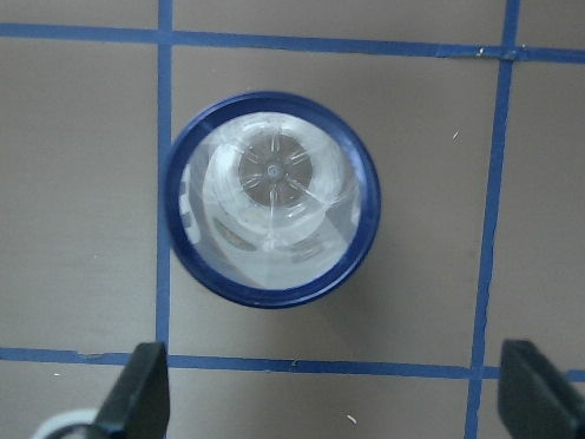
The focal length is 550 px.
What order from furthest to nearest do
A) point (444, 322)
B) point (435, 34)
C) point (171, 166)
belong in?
point (444, 322), point (435, 34), point (171, 166)

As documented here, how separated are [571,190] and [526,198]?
3.3 centimetres

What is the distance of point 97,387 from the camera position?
42.1cm

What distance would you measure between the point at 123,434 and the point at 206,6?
33.8cm

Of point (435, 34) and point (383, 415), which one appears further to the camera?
point (383, 415)

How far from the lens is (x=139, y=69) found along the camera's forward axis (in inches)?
15.42

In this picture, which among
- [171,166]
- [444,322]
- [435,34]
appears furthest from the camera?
[444,322]

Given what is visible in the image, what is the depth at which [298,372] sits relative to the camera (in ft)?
1.38

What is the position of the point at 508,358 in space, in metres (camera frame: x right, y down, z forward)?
(0.054, 0.034, 0.137)

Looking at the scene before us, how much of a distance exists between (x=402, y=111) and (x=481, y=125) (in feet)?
0.19

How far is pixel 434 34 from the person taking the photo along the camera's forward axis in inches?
15.33

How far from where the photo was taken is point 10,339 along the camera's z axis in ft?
1.36

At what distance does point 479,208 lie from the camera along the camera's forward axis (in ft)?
1.33

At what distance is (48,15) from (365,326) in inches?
12.56

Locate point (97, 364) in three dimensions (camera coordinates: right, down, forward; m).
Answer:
(-0.148, 0.110, 0.418)

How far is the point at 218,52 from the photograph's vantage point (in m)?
0.39

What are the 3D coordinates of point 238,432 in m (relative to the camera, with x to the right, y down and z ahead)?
(-0.041, 0.164, 0.426)

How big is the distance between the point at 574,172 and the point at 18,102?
1.331ft

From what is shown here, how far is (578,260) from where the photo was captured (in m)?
0.41

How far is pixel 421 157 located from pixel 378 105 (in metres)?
0.05

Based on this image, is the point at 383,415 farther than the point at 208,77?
Yes

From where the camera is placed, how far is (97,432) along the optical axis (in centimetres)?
10.5

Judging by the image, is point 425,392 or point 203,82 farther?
point 425,392
